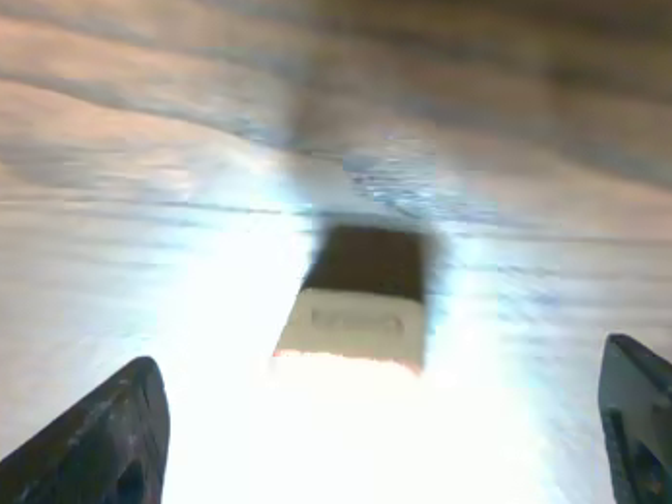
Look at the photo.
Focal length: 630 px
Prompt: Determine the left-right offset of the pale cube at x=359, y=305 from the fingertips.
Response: 2 millimeters to the left, roughly.

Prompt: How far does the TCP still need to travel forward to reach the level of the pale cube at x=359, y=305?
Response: 44 millimeters forward.

